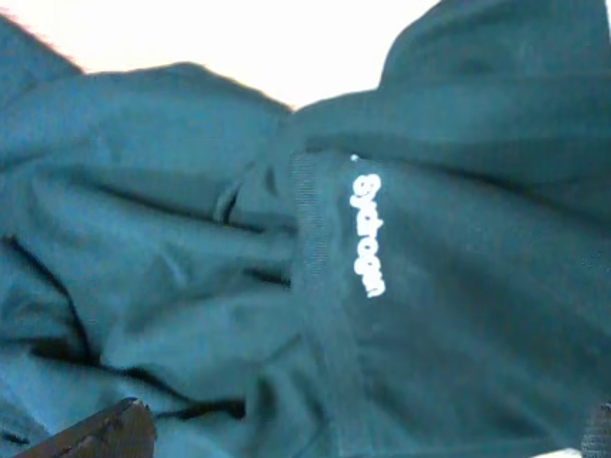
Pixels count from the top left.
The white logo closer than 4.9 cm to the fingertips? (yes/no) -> no
